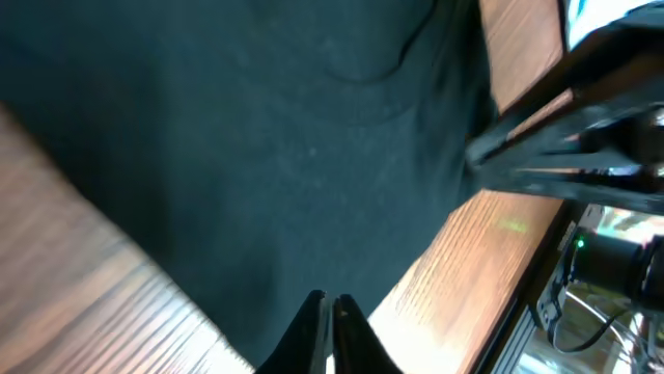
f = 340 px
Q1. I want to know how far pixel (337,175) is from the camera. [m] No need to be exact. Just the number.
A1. 0.20

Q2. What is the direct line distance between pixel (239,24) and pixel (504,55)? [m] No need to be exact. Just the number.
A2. 0.24

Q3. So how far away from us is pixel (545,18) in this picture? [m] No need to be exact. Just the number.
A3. 0.32

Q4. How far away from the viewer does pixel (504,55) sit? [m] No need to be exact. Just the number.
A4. 0.29

